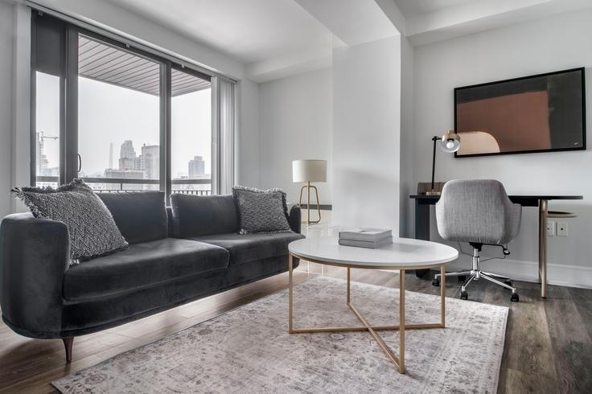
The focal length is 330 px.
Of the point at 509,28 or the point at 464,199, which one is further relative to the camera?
the point at 509,28

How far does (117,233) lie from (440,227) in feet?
7.85

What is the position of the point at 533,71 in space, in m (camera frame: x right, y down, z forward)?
(2.20, -1.16, 3.09)

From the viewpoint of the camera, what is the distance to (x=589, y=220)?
285 centimetres

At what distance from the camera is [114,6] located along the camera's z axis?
3.15 metres

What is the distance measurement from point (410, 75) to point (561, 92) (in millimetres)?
1343

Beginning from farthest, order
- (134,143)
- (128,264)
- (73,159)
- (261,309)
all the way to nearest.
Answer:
(134,143)
(73,159)
(261,309)
(128,264)

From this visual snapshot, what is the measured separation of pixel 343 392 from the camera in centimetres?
127

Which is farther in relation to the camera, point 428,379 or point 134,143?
point 134,143

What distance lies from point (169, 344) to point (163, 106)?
9.78 ft

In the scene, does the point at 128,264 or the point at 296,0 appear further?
the point at 296,0

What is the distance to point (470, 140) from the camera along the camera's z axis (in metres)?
3.35

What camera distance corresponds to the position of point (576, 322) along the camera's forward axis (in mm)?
2018

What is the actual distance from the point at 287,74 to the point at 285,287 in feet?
10.2

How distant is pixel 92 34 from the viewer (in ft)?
10.4

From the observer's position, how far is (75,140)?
3062 millimetres

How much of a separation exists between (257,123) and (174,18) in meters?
1.88

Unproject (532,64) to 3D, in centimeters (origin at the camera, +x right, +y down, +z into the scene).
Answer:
(219, -122, 310)

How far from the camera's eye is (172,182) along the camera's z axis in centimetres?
404

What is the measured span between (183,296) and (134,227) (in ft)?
2.32

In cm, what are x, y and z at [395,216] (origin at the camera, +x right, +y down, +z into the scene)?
(101, 20, 341)

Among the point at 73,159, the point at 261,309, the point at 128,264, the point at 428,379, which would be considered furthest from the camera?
the point at 73,159

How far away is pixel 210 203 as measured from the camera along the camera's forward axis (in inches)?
114
